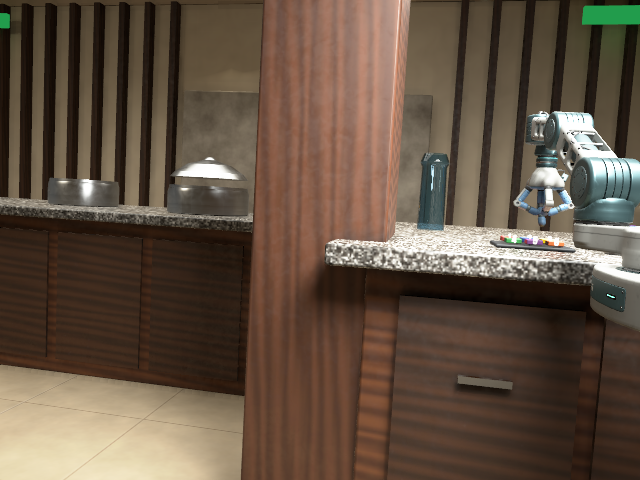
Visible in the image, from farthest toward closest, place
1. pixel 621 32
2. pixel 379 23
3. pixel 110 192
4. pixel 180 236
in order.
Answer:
pixel 621 32 → pixel 110 192 → pixel 180 236 → pixel 379 23

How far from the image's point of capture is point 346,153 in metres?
1.54

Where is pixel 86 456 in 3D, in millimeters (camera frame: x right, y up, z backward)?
(-876, -812, -2032)

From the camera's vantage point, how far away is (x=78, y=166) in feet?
20.78

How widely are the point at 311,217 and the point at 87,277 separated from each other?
1.75m

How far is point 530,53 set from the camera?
17.104 ft

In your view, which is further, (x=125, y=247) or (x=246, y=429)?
(x=125, y=247)

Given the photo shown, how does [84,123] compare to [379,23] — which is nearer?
[379,23]

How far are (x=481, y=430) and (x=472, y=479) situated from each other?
0.464 ft

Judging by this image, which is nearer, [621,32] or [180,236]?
[180,236]

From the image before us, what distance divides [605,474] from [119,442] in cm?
172.6

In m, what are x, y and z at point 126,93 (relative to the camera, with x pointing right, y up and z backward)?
(-2.192, 1.659, -6.132)

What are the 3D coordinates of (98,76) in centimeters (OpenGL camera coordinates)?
(-249.7, 184.4, -610.4)

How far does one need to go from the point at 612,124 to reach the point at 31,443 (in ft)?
17.62

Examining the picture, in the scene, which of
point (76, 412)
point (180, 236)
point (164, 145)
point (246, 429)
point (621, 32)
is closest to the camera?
point (246, 429)

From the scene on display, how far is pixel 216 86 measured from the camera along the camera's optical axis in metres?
5.95

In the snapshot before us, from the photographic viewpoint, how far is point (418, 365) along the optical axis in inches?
58.87

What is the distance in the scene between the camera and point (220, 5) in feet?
19.30

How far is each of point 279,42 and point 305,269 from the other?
2.163 ft

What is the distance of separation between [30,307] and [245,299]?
1.21 metres

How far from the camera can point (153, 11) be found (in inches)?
235.86

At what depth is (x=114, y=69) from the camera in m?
6.17

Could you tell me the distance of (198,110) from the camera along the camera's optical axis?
584.0 centimetres
